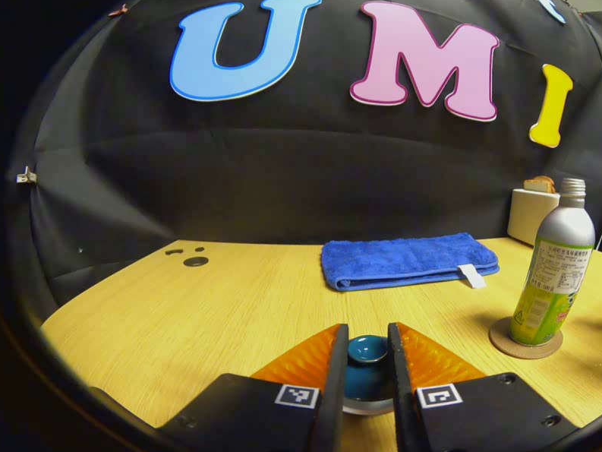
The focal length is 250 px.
How far is the spot at (461, 102) from where the picture was taken? Tell me briefly.
Roughly 42.0 cm.

Estimate depth: the spot at (456, 186). Tell me briefly.
About 51.2 cm from the camera.

What's the distance from my viewpoint to the spot at (469, 179)? Answer in a sentence.
That's 50.2 cm.

Estimate the distance between the camera and the spot at (465, 123). Tell me briefly.
Close to 44.4 cm.

Using depth, how far is the spot at (469, 179) from the spot at (566, 110)? Tell me briefly.
Somewhere around 53.3 cm.

What's the z-distance of the spot at (215, 60) from the camera? Tell me briefly.
Close to 39.8 cm.

Where along the depth axis is the spot at (243, 166), counting from the camera? Tell me briefly.
Depth: 52.0 cm.

